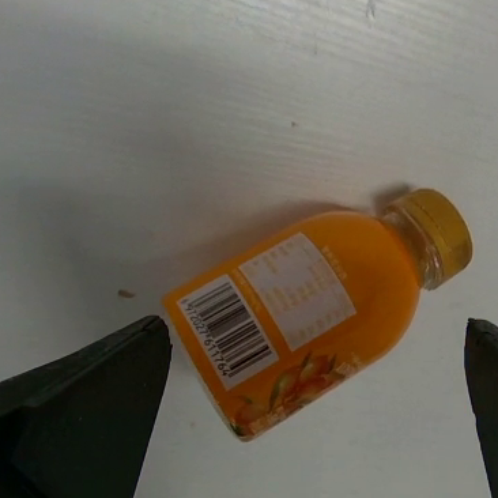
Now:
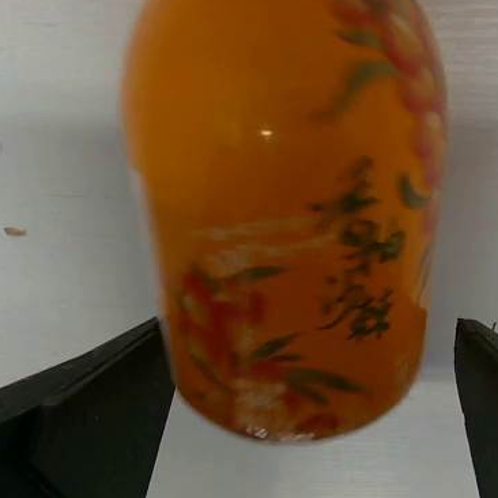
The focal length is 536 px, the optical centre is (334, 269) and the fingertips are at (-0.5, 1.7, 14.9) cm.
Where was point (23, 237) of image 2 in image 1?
[131, 299]
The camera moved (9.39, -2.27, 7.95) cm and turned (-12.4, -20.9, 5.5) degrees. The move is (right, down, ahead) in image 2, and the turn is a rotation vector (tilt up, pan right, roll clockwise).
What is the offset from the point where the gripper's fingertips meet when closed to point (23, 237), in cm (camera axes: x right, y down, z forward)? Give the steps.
Match in image 1: (131, 299)
Lens distortion: small
Corrected for the turn = (131, 299) rotated by (12.4, 20.9, -5.5) degrees = (333, 192)
Parallax in x = 333 - 23 = 310 px
Pixels from centre = 333 - 334 = -1 px
Depth = (focal length * move right - pixels from centre * move ahead) / parallax = (536 * 9.39 - (-1) * 7.95) / 310 = (5033.04 - (-7.95)) / 310 = 5040.99 / 310 = 16.3 cm
Right of the camera = (x - centre x) * depth / focal length = (23 - 334) * 16.3 / 536 = -9.5 cm
Down from the camera = (y - centre y) * depth / focal length = (237 - 269) * 16.3 / 536 = -1.0 cm
Offset = (right, down, depth) - fingertips = (-9.5, -1.0, 16.3) - (-0.5, 1.7, 14.9) = (-9.0, -2.7, 1.4) cm
If I closed now, would that point be between the fingertips? no
